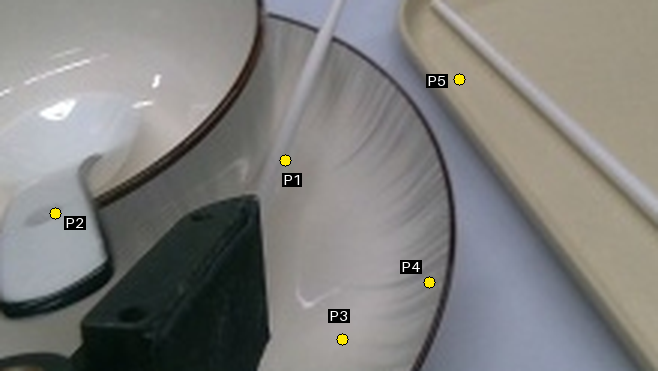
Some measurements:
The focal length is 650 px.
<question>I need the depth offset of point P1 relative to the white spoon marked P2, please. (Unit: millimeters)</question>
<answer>101 mm</answer>
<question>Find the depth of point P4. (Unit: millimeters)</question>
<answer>165 mm</answer>
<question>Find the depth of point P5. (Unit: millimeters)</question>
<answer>239 mm</answer>
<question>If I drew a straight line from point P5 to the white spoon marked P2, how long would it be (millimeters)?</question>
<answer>161 mm</answer>
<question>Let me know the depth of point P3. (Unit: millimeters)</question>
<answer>178 mm</answer>
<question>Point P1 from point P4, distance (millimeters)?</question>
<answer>73 mm</answer>
